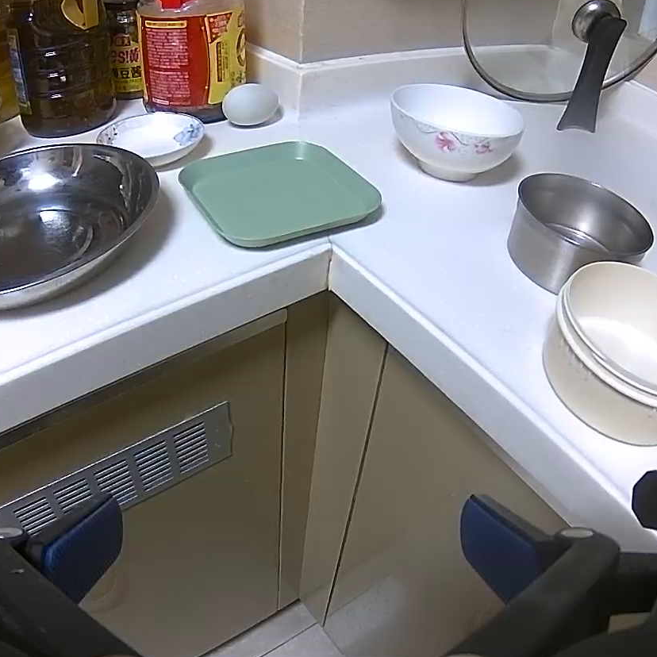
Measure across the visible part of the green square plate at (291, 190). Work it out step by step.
Physical size ≈ 13.6 cm
Edge pixels: (199, 209), (360, 176)
Apparent size = √((360 - 199)² + (209 - 176)²) = 164 px
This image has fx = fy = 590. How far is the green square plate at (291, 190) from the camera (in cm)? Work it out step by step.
Depth = focal length × physical size / apparent size = 590 × 13.6 / 164 = 48.9 cm
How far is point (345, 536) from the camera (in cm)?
68.4
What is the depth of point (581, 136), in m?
0.630
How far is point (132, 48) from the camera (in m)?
0.596
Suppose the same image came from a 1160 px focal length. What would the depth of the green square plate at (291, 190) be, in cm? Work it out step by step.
Depth = focal length × physical size / apparent size = 1160 × 13.6 / 164 = 96.2 cm
